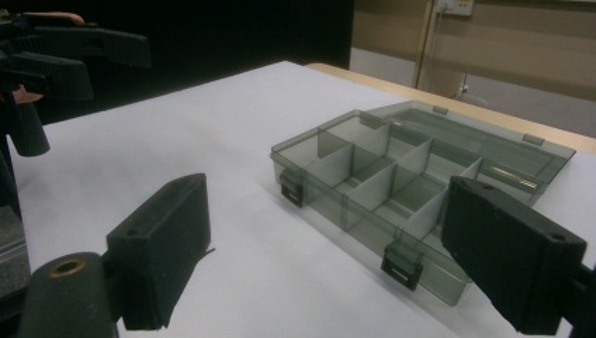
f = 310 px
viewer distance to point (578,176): 31.0 centimeters
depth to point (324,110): 46.1 centimeters
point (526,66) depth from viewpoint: 119.7 centimeters
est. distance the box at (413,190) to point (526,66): 130.3 centimeters
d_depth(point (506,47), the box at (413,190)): 97.8 centimeters
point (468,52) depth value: 138.1 centimeters
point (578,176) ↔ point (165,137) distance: 47.6 centimeters
